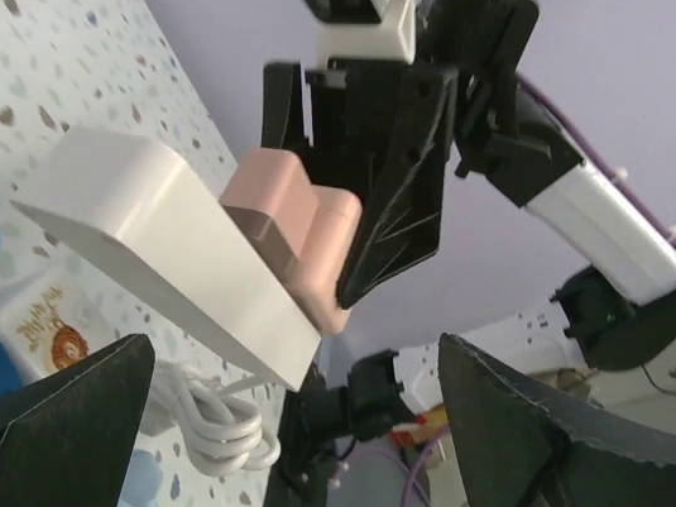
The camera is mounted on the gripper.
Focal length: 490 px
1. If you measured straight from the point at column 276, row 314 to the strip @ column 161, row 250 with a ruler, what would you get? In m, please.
~0.077 m.
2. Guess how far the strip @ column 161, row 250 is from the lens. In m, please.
~0.141 m.
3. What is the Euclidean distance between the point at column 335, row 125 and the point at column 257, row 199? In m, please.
~0.126 m.
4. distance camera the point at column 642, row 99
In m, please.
~0.680 m.
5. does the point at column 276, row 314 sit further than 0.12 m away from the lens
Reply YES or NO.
YES.
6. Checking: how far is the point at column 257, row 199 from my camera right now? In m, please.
~0.190 m.
